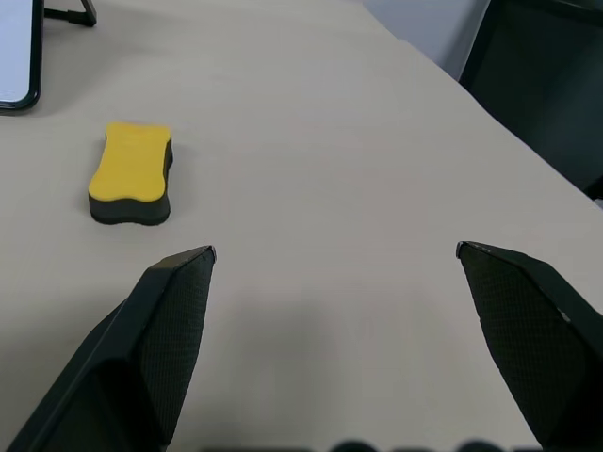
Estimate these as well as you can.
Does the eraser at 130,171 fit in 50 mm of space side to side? Yes.
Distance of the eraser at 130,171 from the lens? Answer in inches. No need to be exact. The z-distance from the camera to the eraser at 130,171 is 7 in.
